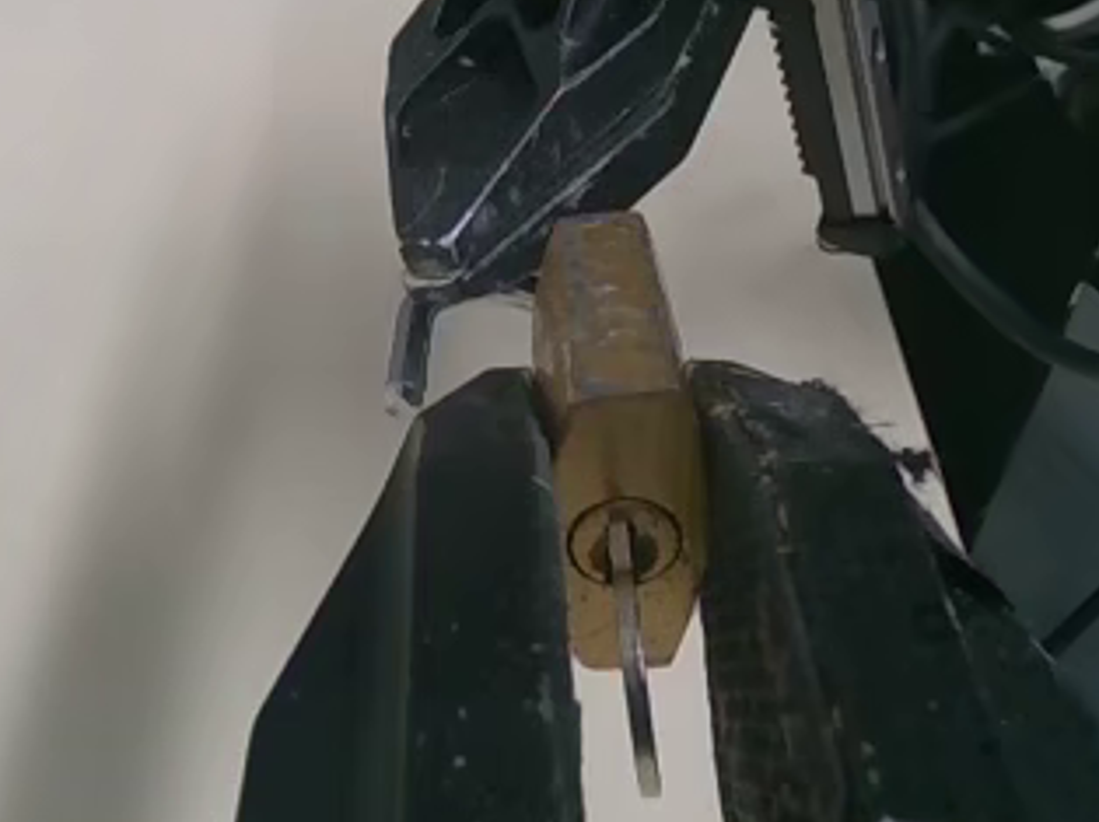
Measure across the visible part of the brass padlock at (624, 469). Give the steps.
Real span ≈ 3.5 cm
Endpoints: (591, 220), (651, 663)
Span in the image = sqrt((651 - 591)^2 + (663 - 220)^2) = 447 px
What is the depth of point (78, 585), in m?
0.276
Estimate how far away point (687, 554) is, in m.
0.093
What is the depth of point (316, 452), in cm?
32.0
